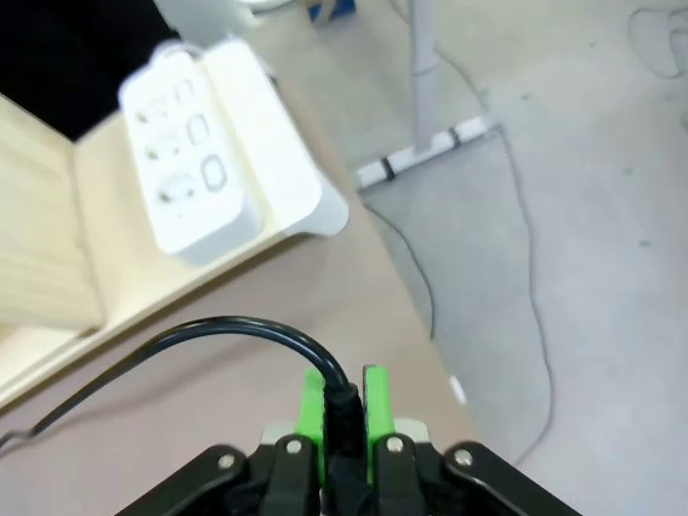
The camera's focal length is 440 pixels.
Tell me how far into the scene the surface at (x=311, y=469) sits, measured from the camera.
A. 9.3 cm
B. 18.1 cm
A
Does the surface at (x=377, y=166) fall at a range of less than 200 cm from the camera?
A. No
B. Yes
B
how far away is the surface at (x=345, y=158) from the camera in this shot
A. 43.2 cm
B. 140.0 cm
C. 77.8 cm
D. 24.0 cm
B
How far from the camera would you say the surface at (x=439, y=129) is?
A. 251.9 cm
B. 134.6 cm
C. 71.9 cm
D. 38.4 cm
B
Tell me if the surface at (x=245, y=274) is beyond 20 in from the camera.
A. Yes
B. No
B
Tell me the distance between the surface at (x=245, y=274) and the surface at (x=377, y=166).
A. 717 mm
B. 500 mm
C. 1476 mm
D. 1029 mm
D
